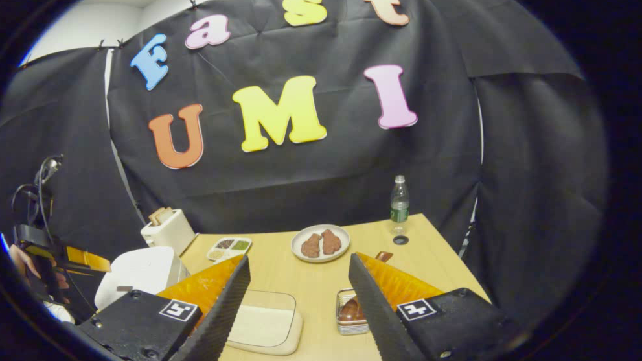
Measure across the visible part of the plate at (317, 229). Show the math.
Actual span ~ 20.3 cm
Opposite edges: (291, 247), (350, 239)
Span in pixels = sqrt((350 - 291)**2 + (247 - 239)**2) = 60 px
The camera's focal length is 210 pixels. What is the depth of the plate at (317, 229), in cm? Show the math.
Depth = focal length * actual span / span in pixels = 210 * 20.3 / 60 = 71.0 cm
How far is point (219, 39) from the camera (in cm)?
73.6
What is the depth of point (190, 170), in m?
0.890
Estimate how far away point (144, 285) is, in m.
0.291
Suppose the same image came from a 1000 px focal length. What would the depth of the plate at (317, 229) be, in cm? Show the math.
Depth = focal length * actual span / span in pixels = 1000 * 20.3 / 60 = 338.3 cm
